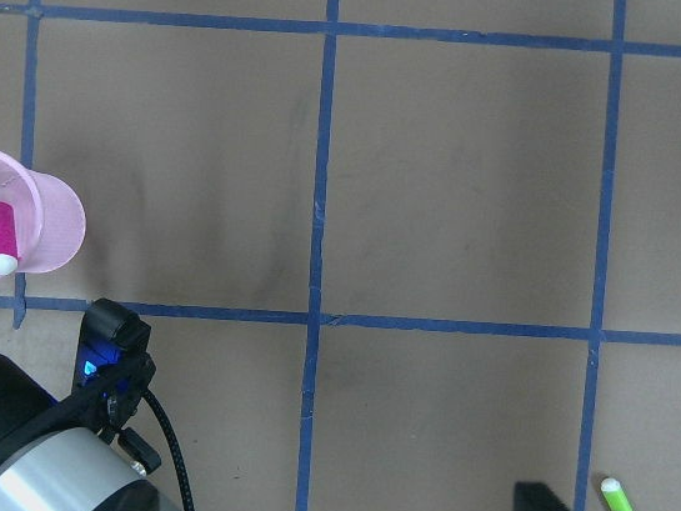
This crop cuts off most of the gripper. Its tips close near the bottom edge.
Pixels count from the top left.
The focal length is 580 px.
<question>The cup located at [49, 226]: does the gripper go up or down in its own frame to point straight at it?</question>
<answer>Up</answer>
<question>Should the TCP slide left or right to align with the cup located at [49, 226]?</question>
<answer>Left</answer>
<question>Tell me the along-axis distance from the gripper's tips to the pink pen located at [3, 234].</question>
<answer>24.5 cm</answer>
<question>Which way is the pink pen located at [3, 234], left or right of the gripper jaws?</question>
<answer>Left</answer>
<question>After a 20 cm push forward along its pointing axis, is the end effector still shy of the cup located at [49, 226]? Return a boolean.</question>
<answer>True</answer>
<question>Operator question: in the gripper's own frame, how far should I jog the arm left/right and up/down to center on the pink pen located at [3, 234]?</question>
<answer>Left by 20.9 cm, then up by 6.9 cm</answer>
